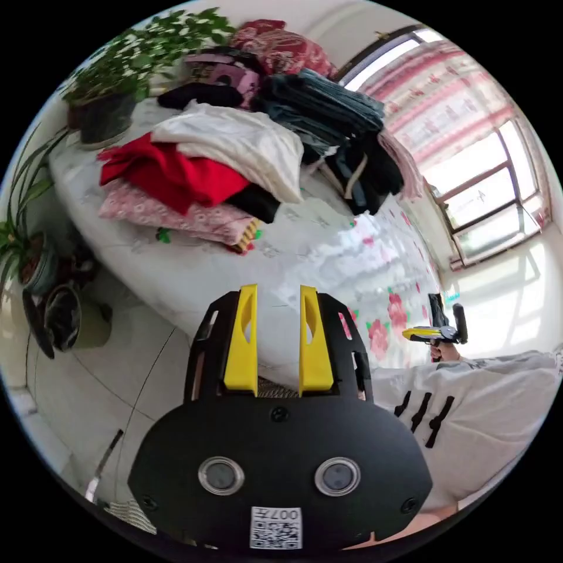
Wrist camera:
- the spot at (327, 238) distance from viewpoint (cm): 46.3
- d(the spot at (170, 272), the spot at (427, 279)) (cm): 175.1
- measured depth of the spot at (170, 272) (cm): 24.2
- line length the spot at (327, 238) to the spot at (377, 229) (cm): 44.5
